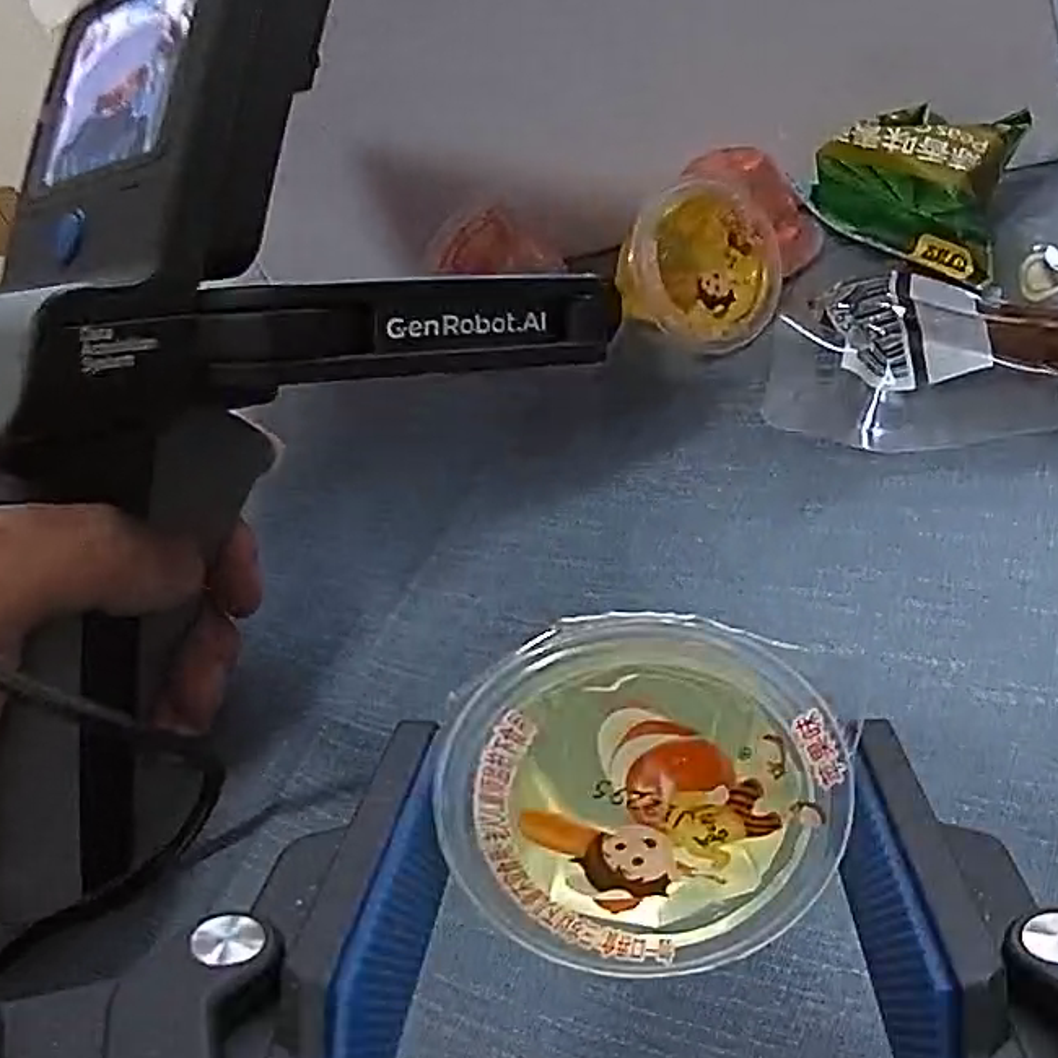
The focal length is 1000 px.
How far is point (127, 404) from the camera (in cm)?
16.2
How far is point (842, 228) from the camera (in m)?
0.28
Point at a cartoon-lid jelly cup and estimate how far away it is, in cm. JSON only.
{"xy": [638, 786], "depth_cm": 10.5}
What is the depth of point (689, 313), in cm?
26.1
